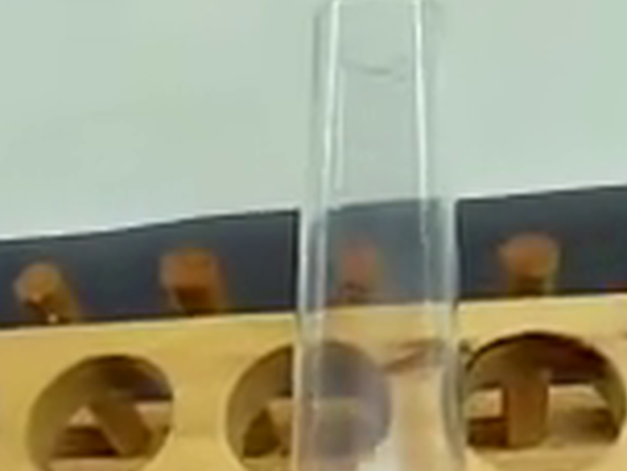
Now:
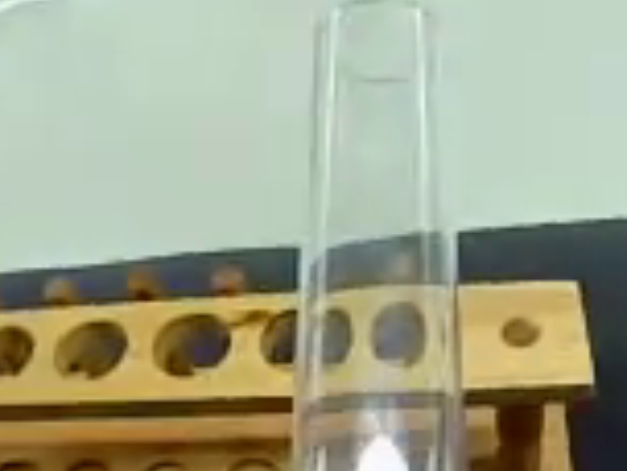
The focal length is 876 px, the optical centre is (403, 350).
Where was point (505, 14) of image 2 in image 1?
out of view
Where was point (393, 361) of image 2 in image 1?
moved
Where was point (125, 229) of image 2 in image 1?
[134, 189]
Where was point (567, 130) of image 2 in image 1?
[605, 84]
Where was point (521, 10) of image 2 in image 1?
out of view
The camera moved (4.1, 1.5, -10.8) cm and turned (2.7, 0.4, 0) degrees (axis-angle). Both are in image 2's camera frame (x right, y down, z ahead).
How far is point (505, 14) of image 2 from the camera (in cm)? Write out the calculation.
Match in image 1: out of view, so can't triangulate
Depth by eye ≈ 202.6 cm
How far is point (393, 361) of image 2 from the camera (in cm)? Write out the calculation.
Match in image 1: it moved, so can't triangulate
Depth by eye ≈ 10.4 cm
